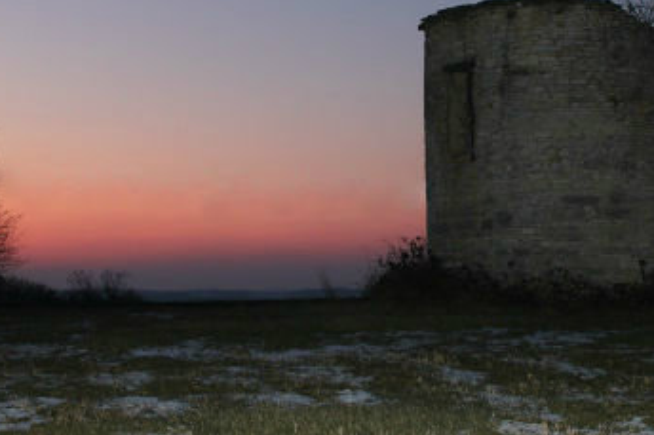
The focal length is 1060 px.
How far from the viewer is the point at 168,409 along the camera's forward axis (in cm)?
916

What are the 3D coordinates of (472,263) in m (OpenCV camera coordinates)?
(3.07, 0.96, 22.16)

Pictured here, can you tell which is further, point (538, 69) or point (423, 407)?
point (538, 69)

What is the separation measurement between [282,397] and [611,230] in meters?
13.1

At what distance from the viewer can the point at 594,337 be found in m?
15.7

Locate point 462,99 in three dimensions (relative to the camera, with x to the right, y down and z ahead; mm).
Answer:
(2928, -2542, 22577)

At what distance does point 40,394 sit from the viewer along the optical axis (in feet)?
33.5

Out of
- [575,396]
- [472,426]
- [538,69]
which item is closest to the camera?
[472,426]

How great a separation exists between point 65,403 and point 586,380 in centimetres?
510

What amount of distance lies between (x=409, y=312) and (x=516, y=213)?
3198mm

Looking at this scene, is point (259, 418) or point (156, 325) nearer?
point (259, 418)

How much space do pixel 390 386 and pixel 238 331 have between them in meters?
6.98

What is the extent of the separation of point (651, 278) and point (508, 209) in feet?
10.6

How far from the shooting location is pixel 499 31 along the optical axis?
72.6ft

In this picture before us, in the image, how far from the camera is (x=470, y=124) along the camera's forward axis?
22.4 m

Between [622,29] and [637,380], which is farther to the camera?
[622,29]

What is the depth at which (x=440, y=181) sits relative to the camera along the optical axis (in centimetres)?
2307

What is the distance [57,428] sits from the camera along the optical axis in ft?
27.0

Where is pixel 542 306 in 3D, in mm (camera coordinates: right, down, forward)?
(4268, 1774, 20713)

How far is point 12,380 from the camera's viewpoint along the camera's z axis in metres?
11.2

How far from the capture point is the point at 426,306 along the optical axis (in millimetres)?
21408

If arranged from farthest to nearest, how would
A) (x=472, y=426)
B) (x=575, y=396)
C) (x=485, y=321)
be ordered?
1. (x=485, y=321)
2. (x=575, y=396)
3. (x=472, y=426)

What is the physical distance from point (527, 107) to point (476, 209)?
7.93 ft
